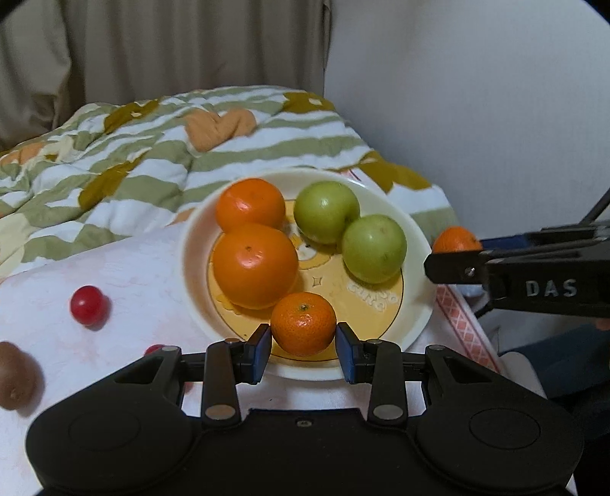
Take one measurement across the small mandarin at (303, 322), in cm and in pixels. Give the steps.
True size ~ 3.5 cm
Endpoints: (300, 292), (308, 356)
Size in pixels = sqrt((308 - 300)**2 + (356 - 292)**2) = 64 px
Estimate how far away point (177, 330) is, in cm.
19.1
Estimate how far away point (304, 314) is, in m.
0.143
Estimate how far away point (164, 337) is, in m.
0.186
